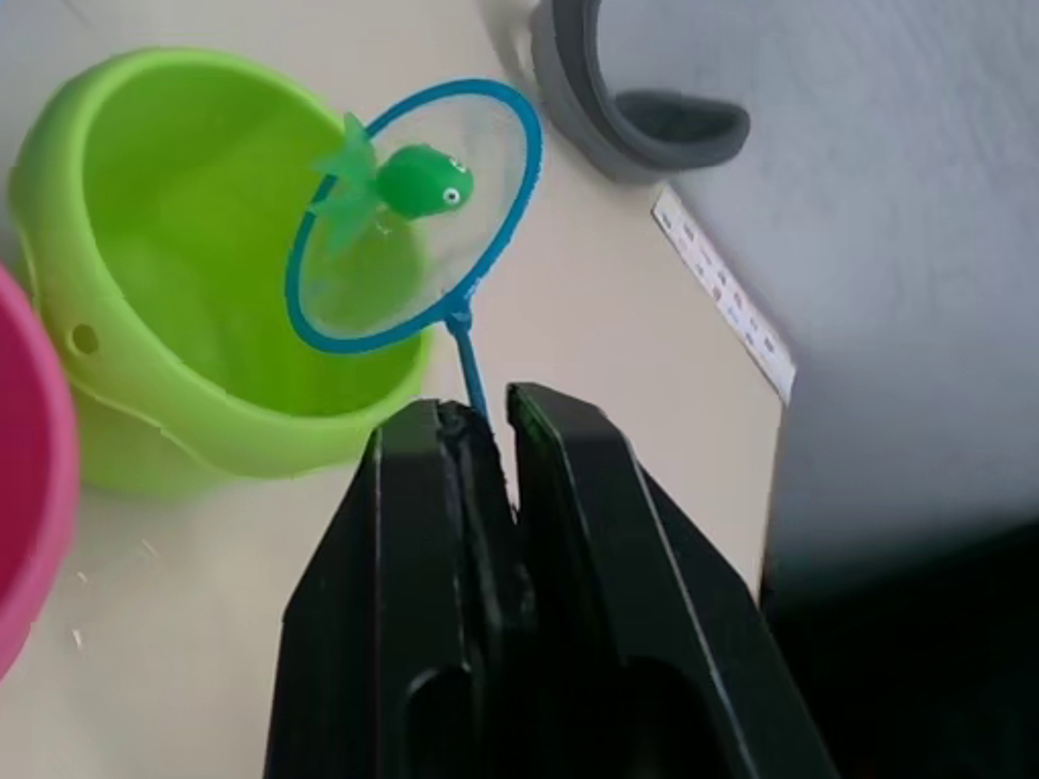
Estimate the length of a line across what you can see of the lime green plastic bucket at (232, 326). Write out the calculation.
Actual span ~ 11.6 cm
Edges: (154, 51), (276, 477)
Apparent span = sqrt((276 - 154)**2 + (477 - 51)**2) = 443 px
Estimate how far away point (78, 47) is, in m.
0.30
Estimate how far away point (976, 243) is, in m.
0.57
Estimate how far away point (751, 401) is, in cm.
58.9
